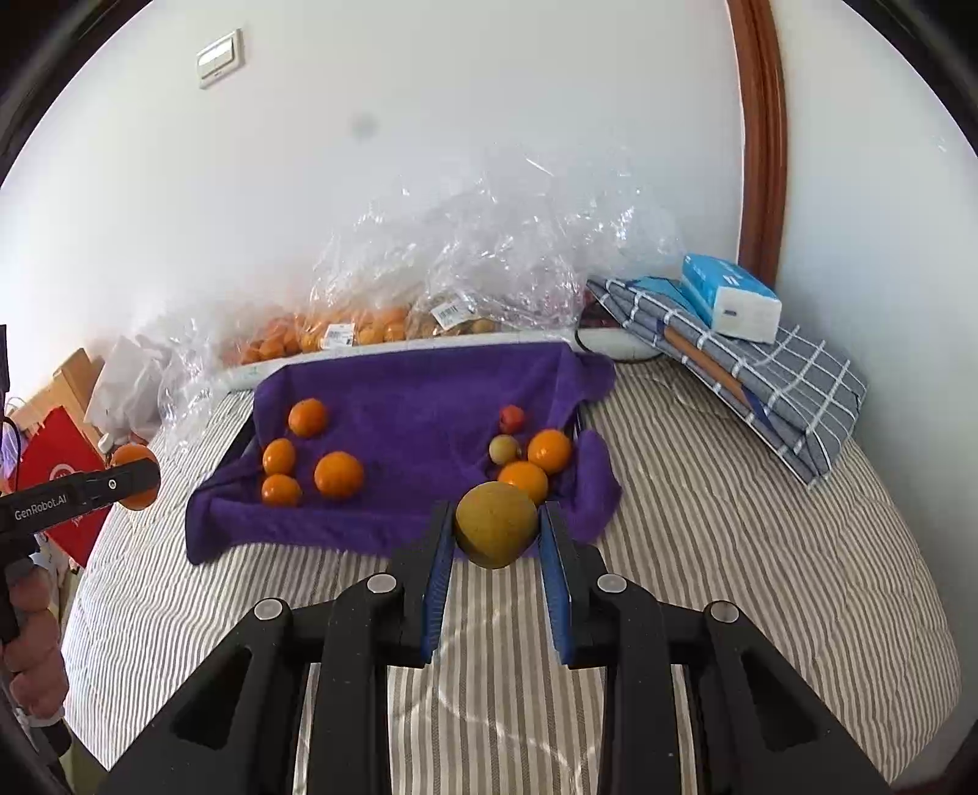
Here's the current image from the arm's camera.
Input: To reach the small yellow fruit at <494, 517>, does the grey checked cloth at <802, 390> need to go left or right, judging by the image?
Output: left
Input: Can you confirm whether the small yellow fruit at <494, 517> is narrower than 40 millimetres? Write 1 for yes and 0 for no.
Output: 1
Input: To drag the grey checked cloth at <802, 390> across to the small yellow fruit at <494, 517>, does it go up or down in the image?
Output: down
